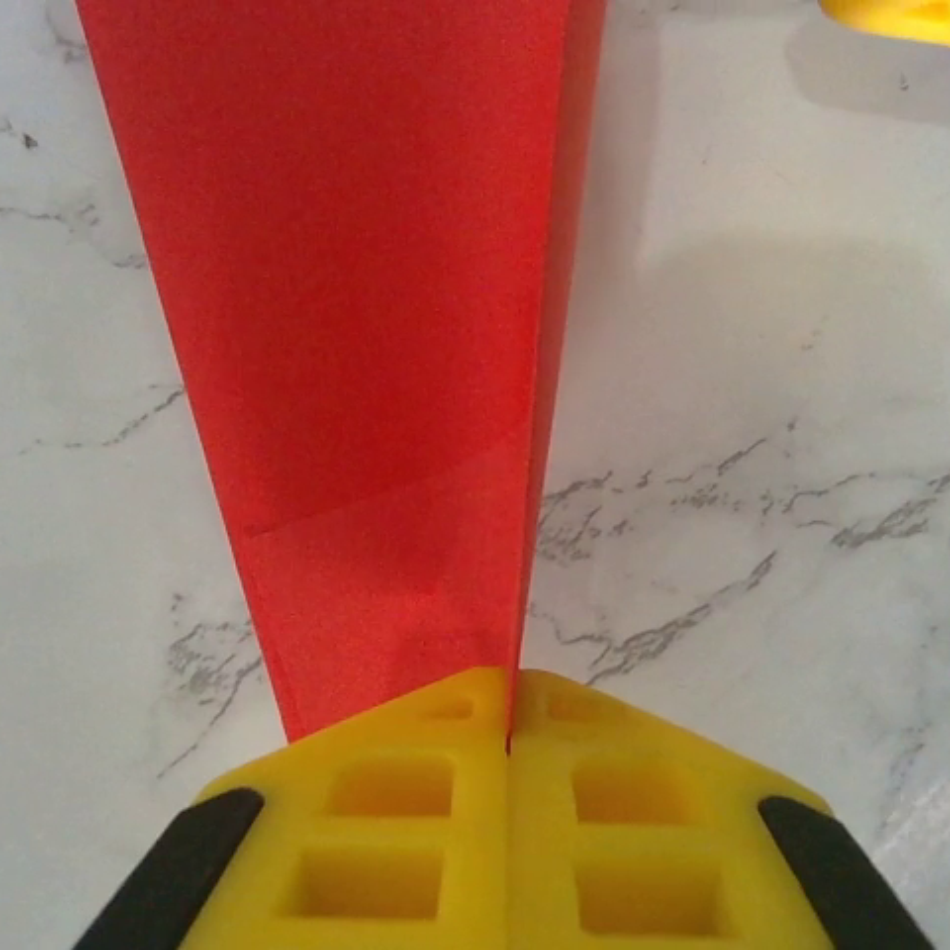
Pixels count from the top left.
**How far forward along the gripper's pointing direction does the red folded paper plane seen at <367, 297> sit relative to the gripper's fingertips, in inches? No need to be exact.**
~2in

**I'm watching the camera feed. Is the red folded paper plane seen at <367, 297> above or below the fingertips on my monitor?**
above

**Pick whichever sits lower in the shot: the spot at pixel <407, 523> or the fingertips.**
the fingertips

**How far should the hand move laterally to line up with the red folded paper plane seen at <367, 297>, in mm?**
22mm left

